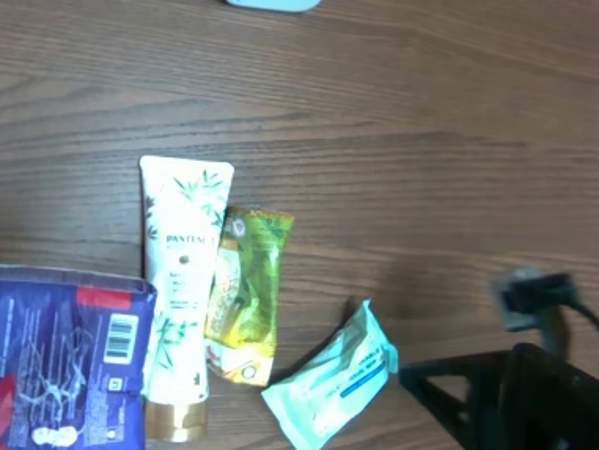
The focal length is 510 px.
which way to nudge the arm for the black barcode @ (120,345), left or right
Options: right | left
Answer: left
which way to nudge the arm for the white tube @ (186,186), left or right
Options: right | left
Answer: left
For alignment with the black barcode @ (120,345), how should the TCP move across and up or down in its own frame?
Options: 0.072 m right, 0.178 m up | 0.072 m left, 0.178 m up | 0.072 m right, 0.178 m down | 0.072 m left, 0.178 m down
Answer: 0.072 m left, 0.178 m down
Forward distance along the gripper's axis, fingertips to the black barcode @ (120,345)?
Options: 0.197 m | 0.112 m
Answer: 0.197 m
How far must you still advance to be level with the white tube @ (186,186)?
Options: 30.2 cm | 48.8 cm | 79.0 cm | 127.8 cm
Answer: 30.2 cm
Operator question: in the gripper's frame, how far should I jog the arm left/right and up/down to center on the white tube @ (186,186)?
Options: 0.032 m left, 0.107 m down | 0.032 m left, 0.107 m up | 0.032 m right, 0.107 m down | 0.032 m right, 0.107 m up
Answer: 0.032 m left, 0.107 m down
